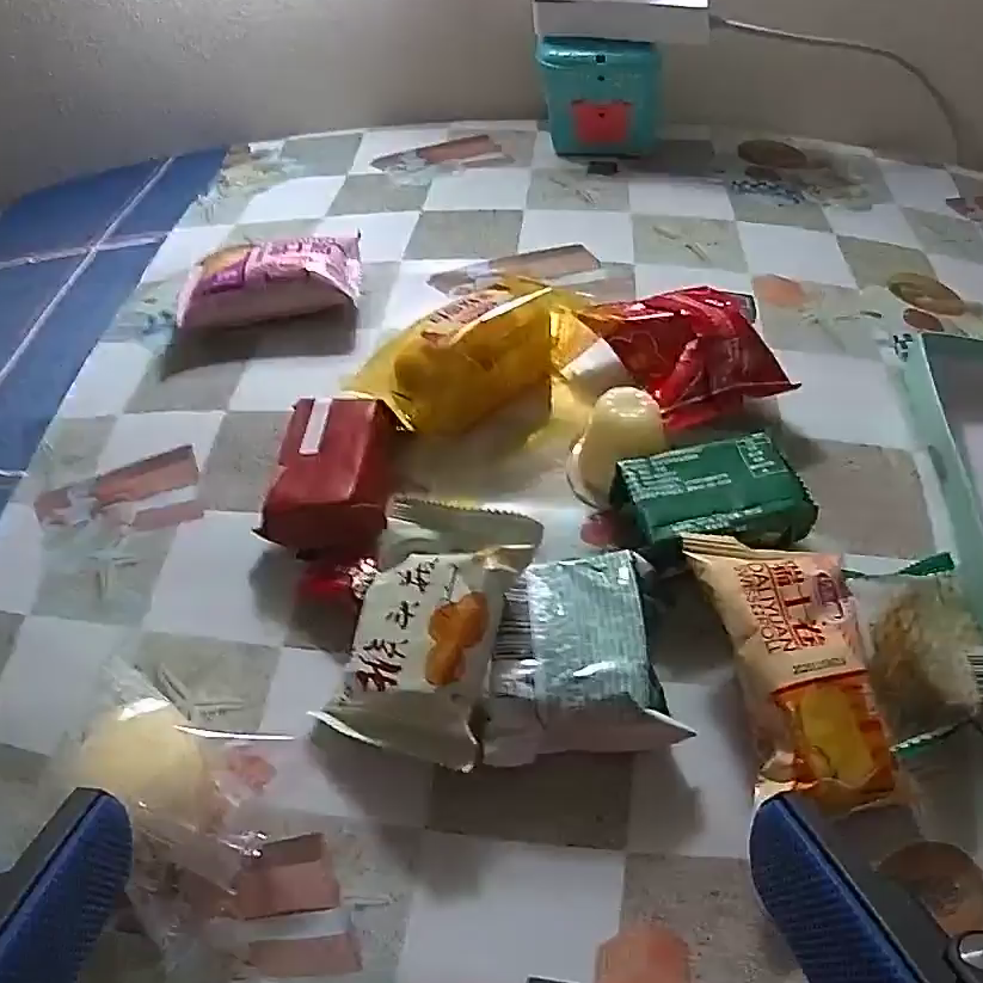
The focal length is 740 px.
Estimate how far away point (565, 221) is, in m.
0.399
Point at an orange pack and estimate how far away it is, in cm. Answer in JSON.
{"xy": [799, 674], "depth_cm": 20.3}
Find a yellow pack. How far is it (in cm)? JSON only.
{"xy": [471, 357], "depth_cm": 28.9}
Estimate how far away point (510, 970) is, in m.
0.202
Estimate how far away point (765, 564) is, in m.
0.225
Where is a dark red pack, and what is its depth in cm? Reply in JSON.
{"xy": [327, 473], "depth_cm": 27.9}
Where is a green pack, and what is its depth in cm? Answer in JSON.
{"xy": [716, 489], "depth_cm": 25.5}
